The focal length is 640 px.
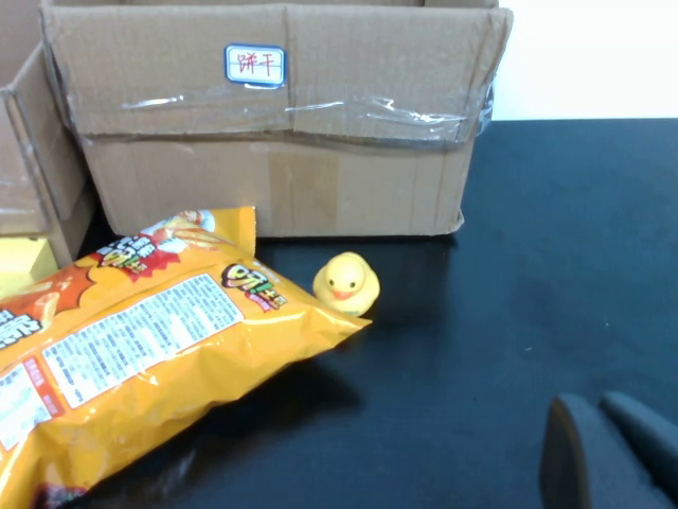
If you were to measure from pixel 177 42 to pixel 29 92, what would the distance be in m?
0.104

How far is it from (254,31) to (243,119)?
62 mm

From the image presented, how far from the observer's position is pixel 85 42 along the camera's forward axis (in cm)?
39.9

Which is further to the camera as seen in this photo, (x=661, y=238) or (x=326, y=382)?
(x=661, y=238)

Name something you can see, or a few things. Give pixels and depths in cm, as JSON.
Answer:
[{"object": "large orange snack bag", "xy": [138, 350], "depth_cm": 34.9}]

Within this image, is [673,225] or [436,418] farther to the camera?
[673,225]

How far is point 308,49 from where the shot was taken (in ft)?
1.317

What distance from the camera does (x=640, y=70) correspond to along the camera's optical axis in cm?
66.3

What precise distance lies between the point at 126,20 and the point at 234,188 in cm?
13.7

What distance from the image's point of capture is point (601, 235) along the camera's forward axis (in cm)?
53.7

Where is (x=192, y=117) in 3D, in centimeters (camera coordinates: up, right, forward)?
(10.2, -9.7, 43.4)

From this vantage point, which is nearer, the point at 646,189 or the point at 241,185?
the point at 241,185

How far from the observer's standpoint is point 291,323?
1.250ft

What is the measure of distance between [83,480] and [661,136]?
2.017ft

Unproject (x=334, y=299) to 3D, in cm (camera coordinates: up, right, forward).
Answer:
(-2.1, -0.2, 44.3)

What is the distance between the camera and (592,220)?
553 millimetres

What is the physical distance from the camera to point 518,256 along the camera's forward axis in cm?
51.5

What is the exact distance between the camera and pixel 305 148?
457mm
